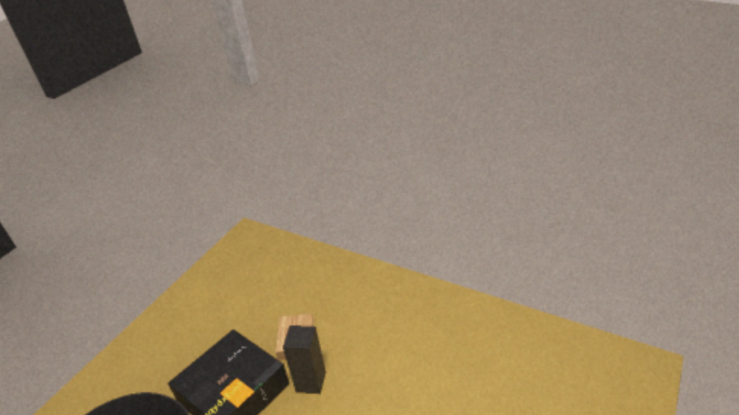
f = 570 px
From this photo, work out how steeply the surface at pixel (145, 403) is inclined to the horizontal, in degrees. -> 85°.
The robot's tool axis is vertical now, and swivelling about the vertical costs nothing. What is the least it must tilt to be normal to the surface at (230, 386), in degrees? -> 0°.
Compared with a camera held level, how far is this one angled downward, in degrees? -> 39°.
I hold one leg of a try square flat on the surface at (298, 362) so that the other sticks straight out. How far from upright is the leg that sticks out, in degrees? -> 90°.
